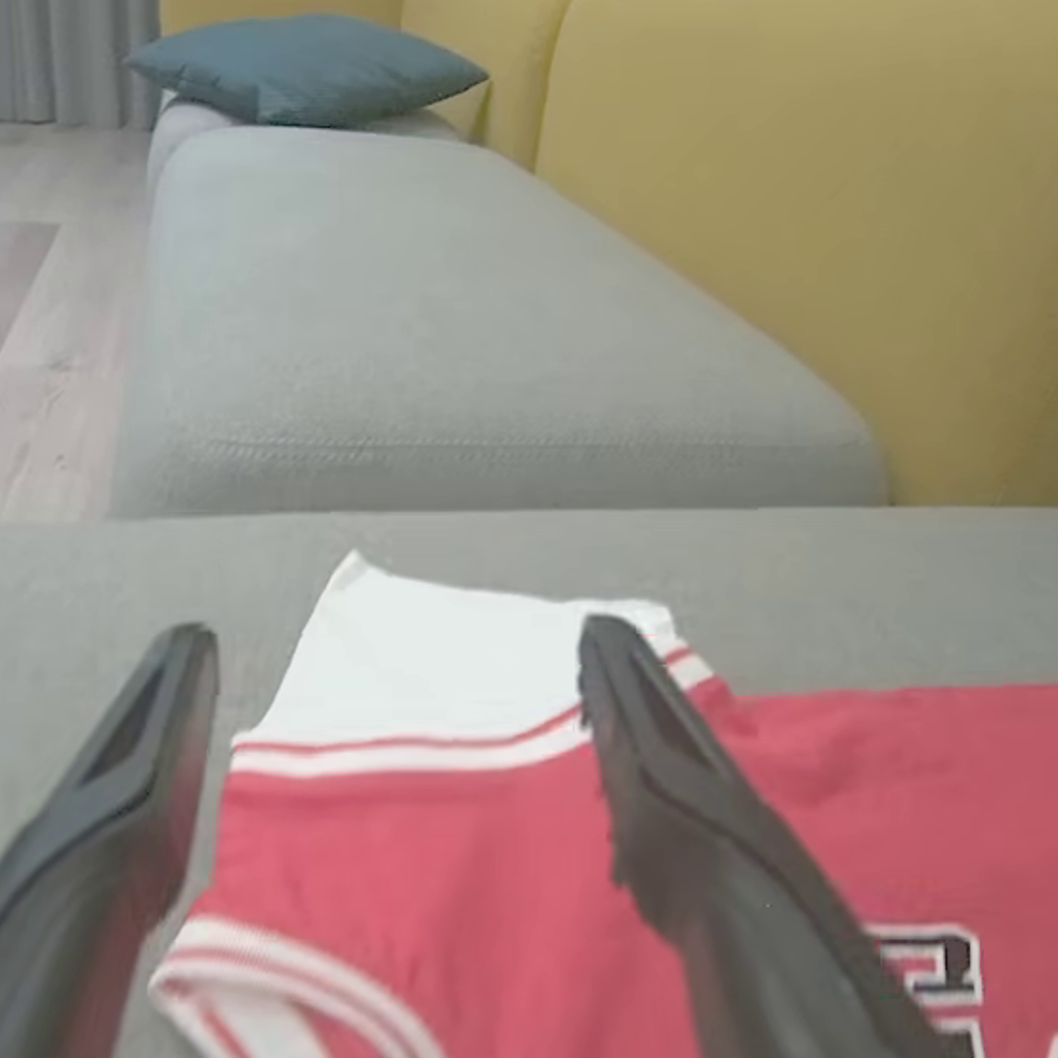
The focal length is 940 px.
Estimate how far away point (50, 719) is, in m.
0.30
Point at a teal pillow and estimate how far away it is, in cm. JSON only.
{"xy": [293, 71], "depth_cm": 151.4}
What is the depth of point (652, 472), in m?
0.64
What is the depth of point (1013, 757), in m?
0.31
